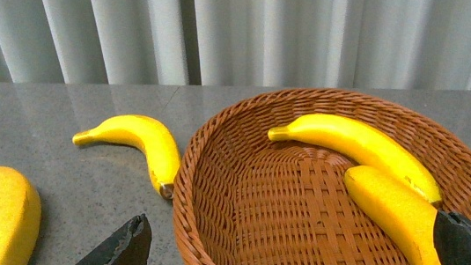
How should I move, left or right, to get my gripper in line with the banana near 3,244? Left
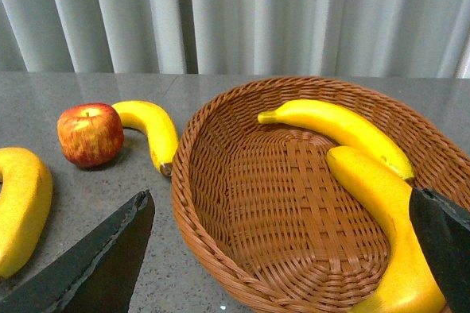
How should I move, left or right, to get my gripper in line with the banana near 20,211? Left
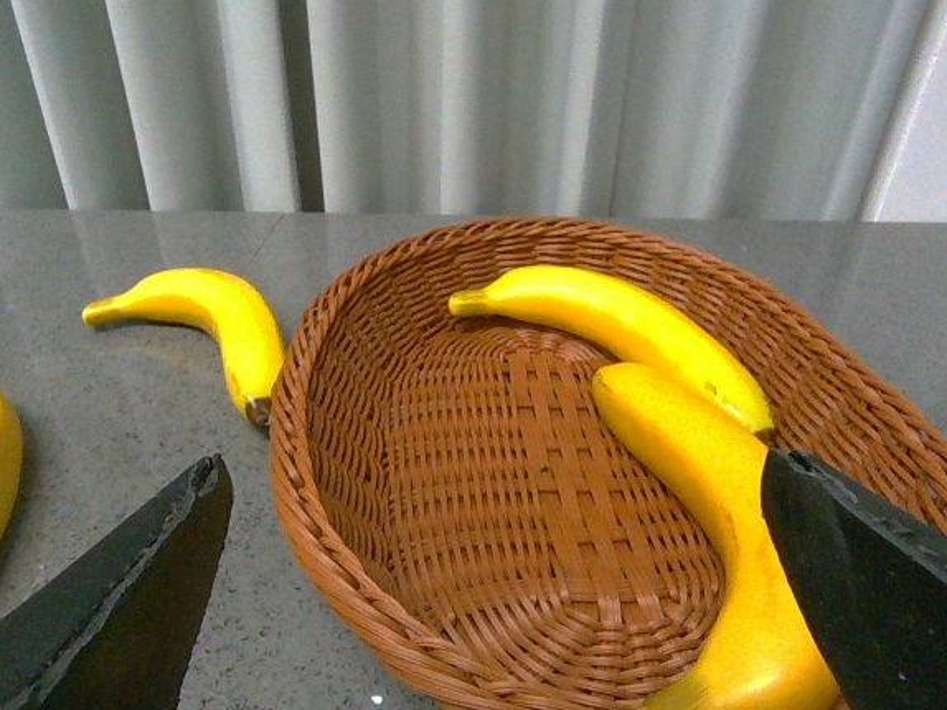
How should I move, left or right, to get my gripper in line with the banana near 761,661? Right
